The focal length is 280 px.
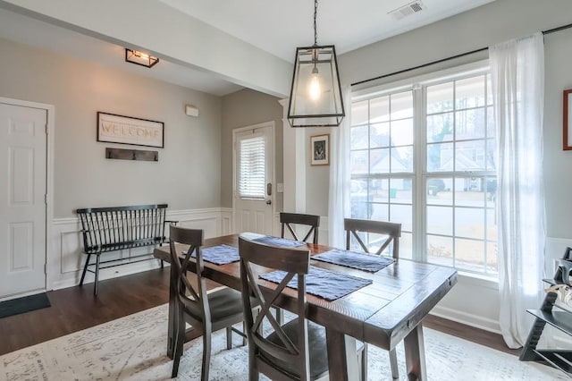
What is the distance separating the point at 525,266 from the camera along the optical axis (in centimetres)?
213

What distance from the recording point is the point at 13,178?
308 cm

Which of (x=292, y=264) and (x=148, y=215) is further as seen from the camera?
(x=148, y=215)

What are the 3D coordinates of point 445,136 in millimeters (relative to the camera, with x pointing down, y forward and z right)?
(-512, 2643, 1511)

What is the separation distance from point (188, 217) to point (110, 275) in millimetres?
1310

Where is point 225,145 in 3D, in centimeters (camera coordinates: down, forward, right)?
(-80, 493, -106)

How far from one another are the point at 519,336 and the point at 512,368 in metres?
0.35

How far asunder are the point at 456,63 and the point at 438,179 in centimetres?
106

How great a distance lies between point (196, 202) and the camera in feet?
15.3

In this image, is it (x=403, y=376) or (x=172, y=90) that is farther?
(x=172, y=90)

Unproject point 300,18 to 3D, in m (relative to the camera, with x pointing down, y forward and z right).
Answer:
(-1.63, 2.65, 0.14)

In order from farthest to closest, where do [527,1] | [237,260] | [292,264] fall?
[527,1] → [237,260] → [292,264]

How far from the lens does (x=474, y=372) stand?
1847mm

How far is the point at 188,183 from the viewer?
4551 millimetres

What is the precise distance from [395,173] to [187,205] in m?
3.22

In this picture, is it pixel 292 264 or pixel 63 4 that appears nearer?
pixel 292 264

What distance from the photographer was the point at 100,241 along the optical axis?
353 cm

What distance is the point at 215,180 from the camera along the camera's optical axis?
495cm

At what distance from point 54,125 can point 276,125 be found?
2.72m

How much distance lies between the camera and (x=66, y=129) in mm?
3389

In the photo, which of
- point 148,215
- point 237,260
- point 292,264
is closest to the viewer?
point 292,264

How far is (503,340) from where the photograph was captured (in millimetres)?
2217

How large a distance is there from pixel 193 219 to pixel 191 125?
60.8 inches
